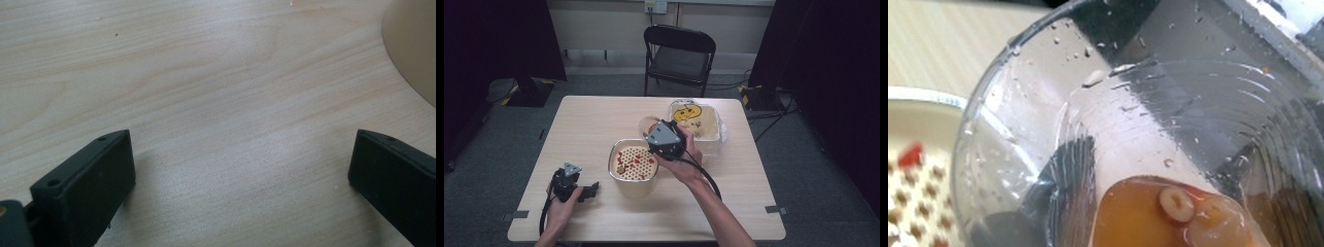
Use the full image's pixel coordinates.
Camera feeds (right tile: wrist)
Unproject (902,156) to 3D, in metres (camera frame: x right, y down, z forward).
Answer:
(-0.101, 0.017, 0.182)

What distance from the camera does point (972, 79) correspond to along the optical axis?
41.7 cm

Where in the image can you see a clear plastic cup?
[1203, 159]

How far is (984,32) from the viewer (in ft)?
1.618

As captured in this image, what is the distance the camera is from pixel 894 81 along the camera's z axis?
14.43 inches

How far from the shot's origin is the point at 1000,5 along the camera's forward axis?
56.4cm

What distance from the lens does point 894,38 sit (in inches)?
15.98

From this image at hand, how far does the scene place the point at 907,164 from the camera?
181 mm

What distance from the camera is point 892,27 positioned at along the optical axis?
0.416 metres

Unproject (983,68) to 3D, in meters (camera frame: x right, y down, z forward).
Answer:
(-0.148, -0.067, 0.441)

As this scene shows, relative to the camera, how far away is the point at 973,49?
457 millimetres
